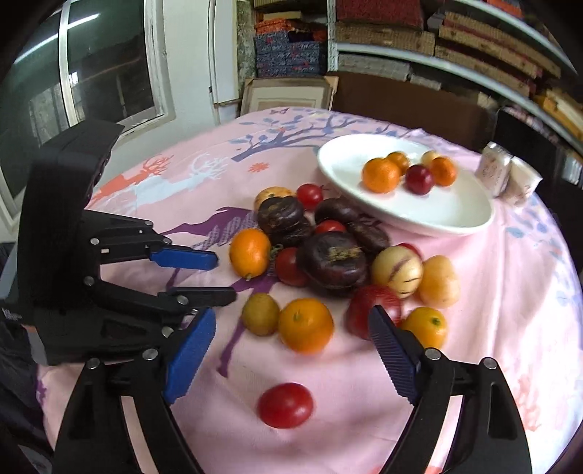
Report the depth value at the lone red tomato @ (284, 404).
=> About 9.6 cm.
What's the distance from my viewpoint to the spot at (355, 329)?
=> About 13.6 cm.
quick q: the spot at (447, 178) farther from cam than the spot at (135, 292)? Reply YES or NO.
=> YES.
